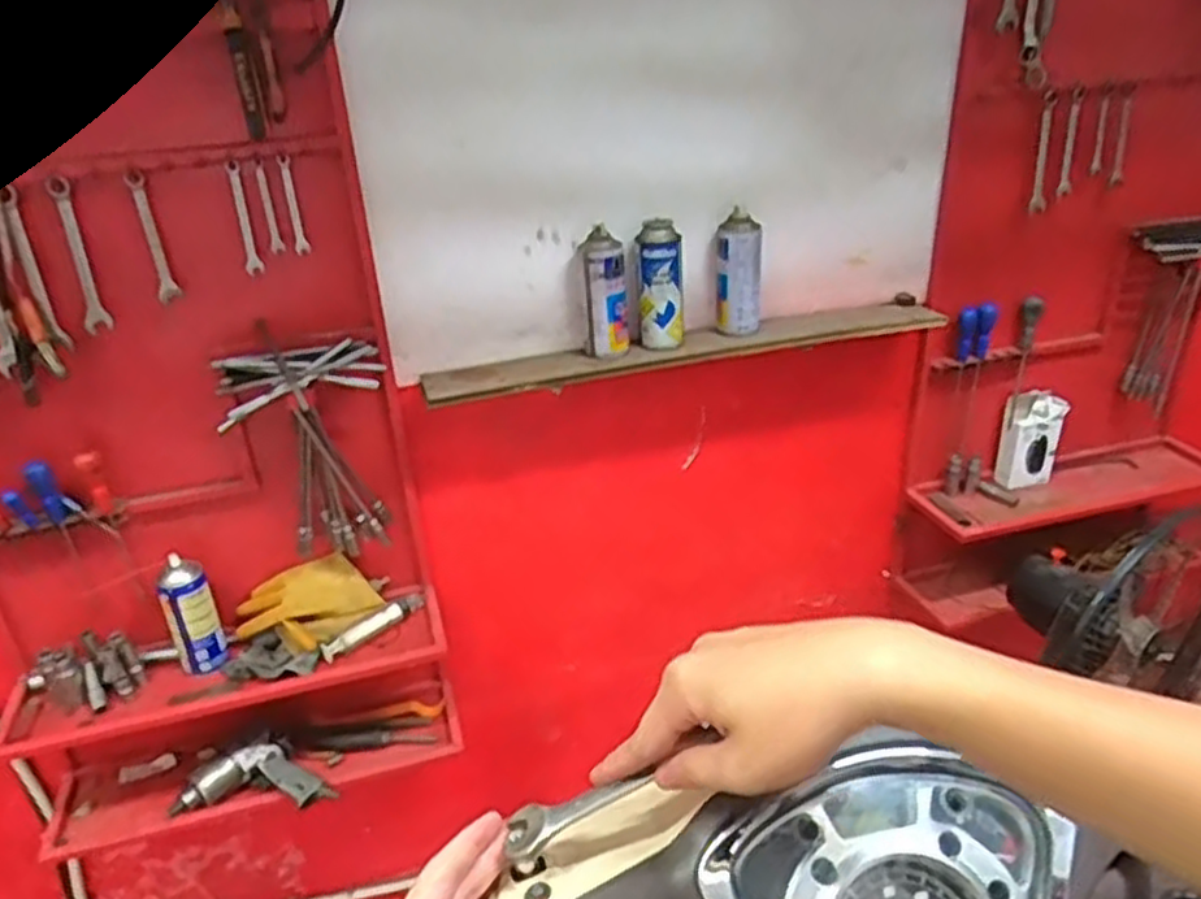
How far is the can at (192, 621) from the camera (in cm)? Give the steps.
Opposite edges: (170, 552), (210, 672)
Actual size parallel to the image plane ≈ 17.7 cm
Size in pixels = √((210 − 170)² + (672 − 552)²) = 126 px
Focal length ≈ 890 px
Distance from the camera = focal length × actual size ÷ size in pixels = 890 × 17.7 ÷ 126 = 125.0 cm
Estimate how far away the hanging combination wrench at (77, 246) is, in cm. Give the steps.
Opposite edges: (52, 177), (101, 328)
Actual size parallel to the image plane ≈ 18.7 cm
Size in pixels = √((101 − 52)² + (328 − 177)²) = 159 px
Distance from the camera = focal length × actual size ÷ size in pixels = 890 × 18.7 ÷ 159 = 104.7 cm
